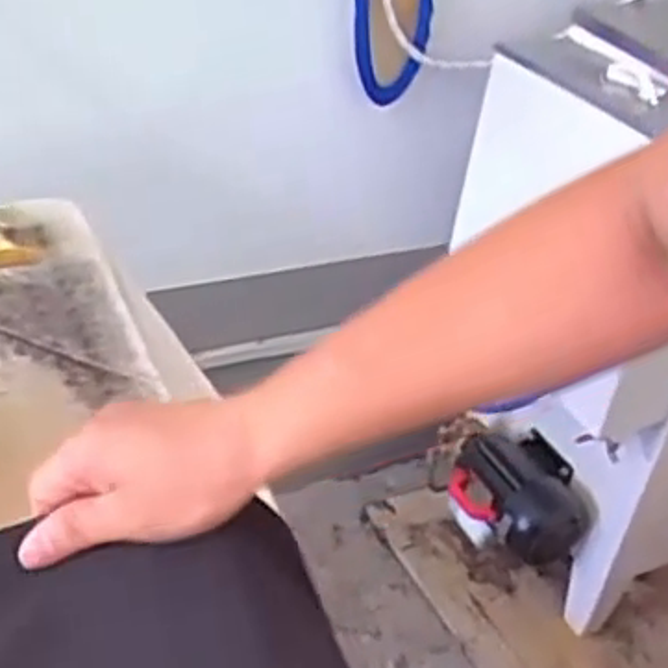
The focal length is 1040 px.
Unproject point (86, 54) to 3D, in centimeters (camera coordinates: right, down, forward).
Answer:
(-31.7, -35.7, 132.7)

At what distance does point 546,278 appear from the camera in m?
0.482

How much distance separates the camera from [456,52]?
1.422 meters

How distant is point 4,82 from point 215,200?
1.080 feet

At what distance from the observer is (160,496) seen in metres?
0.495

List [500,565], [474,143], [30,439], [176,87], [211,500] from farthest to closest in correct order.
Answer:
[500,565] > [474,143] > [176,87] > [30,439] > [211,500]

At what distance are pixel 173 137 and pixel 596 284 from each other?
105.9 centimetres

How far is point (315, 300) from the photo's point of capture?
5.265 feet

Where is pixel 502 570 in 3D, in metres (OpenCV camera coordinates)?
(0.279, 0.393, 1.727)

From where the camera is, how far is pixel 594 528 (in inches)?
59.36

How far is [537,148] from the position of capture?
1585 mm

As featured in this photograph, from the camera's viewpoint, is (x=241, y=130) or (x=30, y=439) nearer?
(x=30, y=439)

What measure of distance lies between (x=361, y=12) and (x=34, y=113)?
452mm

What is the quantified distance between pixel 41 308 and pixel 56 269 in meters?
0.045

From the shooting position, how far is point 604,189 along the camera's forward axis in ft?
1.598

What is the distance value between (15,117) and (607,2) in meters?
0.808

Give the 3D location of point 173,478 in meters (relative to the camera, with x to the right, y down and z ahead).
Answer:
(-0.076, 0.068, 0.493)

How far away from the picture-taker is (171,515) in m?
0.498

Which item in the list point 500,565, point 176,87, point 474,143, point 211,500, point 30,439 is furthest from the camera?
point 500,565

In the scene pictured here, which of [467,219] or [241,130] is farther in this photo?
[467,219]

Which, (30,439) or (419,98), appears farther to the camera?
(419,98)

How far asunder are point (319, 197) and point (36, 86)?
1.422 ft

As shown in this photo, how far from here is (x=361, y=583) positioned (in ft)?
5.545
